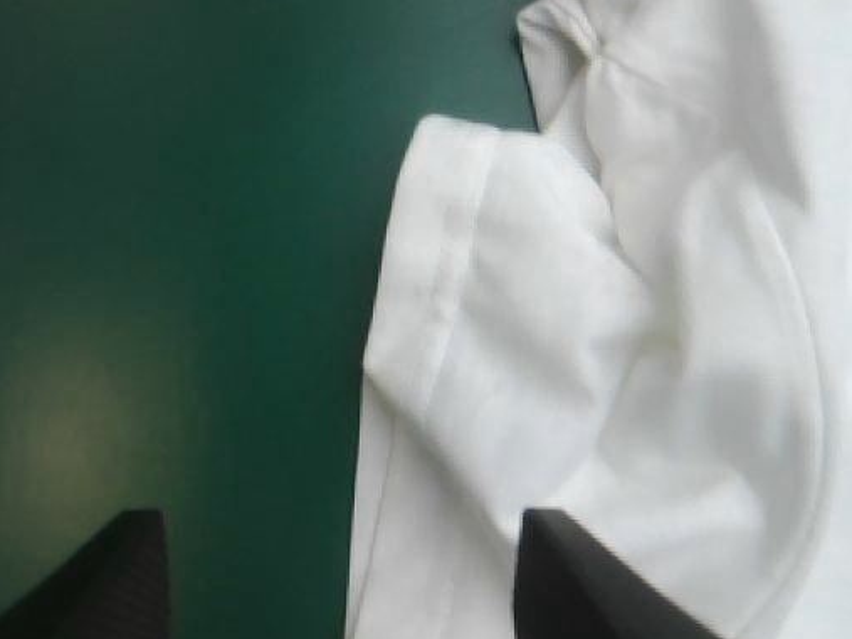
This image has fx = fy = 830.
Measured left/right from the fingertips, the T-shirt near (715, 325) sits 4in right.
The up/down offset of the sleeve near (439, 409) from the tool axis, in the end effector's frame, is 1in down.
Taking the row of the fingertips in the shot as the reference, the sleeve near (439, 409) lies above it.
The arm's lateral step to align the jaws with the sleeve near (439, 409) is 1in right.
